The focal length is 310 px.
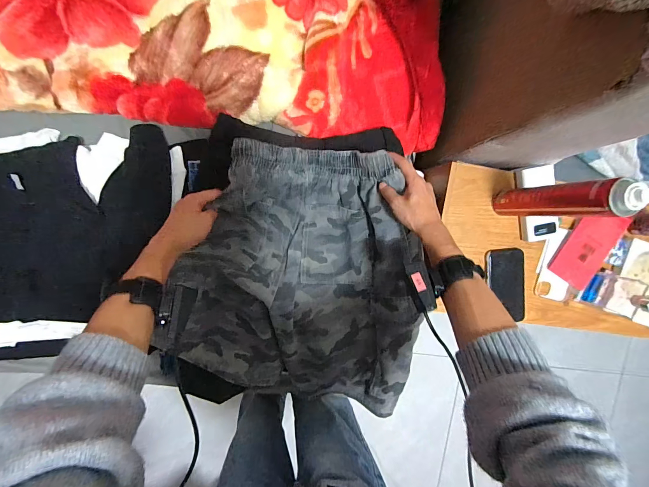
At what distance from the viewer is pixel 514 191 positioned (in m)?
0.573

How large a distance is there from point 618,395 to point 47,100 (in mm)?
2444

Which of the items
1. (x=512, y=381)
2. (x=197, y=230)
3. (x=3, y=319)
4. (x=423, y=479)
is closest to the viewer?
(x=512, y=381)

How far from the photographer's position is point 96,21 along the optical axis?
598 mm

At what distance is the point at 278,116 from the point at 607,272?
774mm

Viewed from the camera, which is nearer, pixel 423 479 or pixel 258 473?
pixel 258 473

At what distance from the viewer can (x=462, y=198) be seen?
0.621 metres

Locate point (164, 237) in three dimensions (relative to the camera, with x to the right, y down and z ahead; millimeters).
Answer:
(-217, -8, 416)

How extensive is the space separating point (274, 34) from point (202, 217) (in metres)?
0.435

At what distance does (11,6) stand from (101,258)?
1.641 ft

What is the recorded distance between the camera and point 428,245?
0.456m

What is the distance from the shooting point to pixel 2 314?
56.3 cm

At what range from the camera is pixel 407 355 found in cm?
60.4

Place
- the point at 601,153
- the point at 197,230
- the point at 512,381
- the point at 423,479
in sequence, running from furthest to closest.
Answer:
the point at 423,479 > the point at 601,153 > the point at 197,230 > the point at 512,381

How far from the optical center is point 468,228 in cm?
62.5

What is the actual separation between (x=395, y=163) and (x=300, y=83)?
282 millimetres

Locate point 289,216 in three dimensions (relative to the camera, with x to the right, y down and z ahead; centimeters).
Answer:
(-7.0, -5.3, 61.6)

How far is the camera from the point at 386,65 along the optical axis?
0.680 m

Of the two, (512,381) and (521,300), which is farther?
(521,300)

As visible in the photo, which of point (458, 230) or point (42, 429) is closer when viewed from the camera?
point (42, 429)

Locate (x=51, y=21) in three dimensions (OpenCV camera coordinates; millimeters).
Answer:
(-529, -429, 595)

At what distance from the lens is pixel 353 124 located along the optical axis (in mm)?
692

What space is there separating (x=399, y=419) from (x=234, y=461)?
1.081 meters
